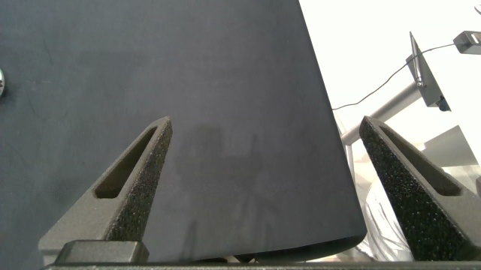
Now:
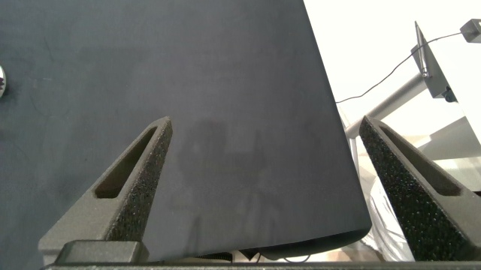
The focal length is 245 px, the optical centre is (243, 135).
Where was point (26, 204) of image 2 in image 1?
[21, 207]
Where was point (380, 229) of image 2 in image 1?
[376, 236]
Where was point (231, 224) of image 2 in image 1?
[228, 229]
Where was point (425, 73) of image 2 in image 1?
[420, 82]
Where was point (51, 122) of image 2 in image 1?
[49, 125]
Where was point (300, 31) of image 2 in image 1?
[298, 39]
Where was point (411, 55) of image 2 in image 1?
[406, 65]
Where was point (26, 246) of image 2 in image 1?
[20, 249]
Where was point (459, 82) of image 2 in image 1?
[452, 92]
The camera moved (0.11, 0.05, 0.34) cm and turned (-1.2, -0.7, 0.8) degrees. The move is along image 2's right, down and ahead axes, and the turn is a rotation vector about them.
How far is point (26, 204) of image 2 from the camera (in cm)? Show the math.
Match in image 1: (21, 207)
Lens distortion: small
With the camera's turn undone = (21, 207) rotated by (1.2, 0.7, -0.8) degrees = (29, 204)
Parallax in x = 29 - 26 = 3 px, too small to triangulate
Depth ≈ 30.9 cm
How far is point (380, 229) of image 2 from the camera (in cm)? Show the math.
Match in image 1: (376, 236)
Lens distortion: small
With the camera's turn undone = (376, 236) rotated by (1.2, 0.7, -0.8) degrees = (380, 229)
Parallax in x = 380 - 380 = 0 px, too small to triangulate
Depth ≈ 86.6 cm
